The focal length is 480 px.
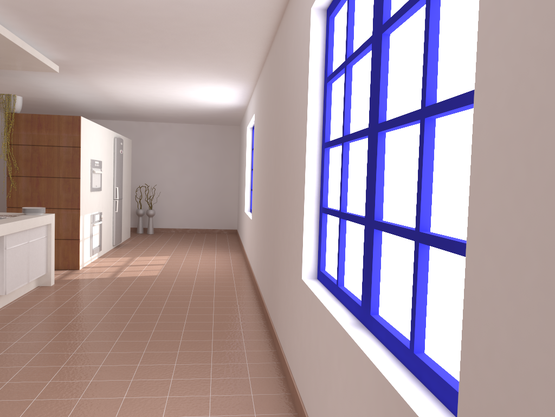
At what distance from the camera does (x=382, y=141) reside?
1.68 meters

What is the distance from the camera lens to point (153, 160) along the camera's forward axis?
1093cm

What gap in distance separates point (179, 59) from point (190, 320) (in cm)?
274

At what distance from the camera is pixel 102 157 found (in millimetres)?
7423

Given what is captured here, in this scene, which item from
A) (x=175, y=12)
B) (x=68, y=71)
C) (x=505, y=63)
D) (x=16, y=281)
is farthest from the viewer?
(x=68, y=71)

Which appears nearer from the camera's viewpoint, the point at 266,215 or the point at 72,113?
the point at 266,215

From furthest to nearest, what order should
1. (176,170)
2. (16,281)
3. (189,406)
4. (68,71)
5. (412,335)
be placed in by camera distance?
(176,170) > (68,71) > (16,281) > (189,406) > (412,335)

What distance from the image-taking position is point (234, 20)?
383 centimetres

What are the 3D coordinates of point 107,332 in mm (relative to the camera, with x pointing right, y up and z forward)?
(-1349, -979, 3816)

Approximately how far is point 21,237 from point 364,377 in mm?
4131

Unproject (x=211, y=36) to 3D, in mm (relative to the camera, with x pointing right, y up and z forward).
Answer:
(-587, 1523, 4253)

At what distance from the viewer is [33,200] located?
243 inches

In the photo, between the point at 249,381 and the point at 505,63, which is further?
the point at 249,381

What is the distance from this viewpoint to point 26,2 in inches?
141

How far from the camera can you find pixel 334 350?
72.9 inches

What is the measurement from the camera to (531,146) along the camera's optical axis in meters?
0.71

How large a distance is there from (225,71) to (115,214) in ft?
12.5

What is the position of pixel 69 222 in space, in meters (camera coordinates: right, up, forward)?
(-2.70, -0.19, 6.25)

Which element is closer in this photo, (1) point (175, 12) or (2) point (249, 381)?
(2) point (249, 381)

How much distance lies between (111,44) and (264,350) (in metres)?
3.21

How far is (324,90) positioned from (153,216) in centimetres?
868

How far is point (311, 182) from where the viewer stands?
2.58 m

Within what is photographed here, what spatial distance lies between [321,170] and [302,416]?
1.27 metres
